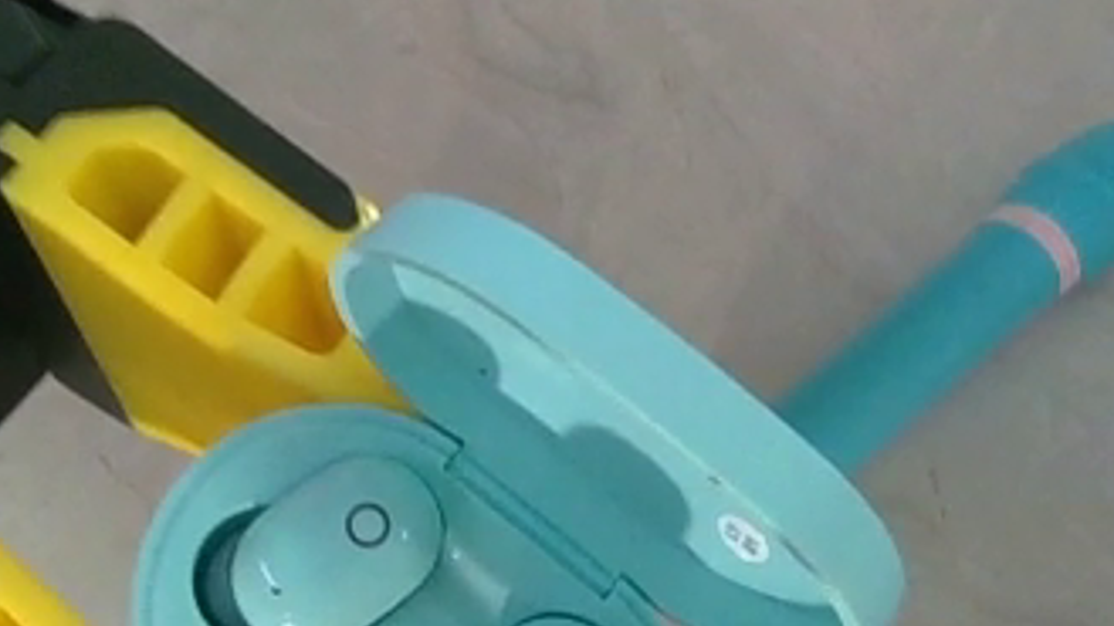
Between the light blue earbud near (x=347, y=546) and the charging case near (x=617, y=488), which one is actually smaller?
A: the light blue earbud B: the charging case
A
To sit in the horizontal centre of the image, should the light blue earbud move right or left?
A: left B: right
B
Which direction, right or left, gets the charging case near (x=617, y=488) over to the light blue earbud?
A: right B: left
B
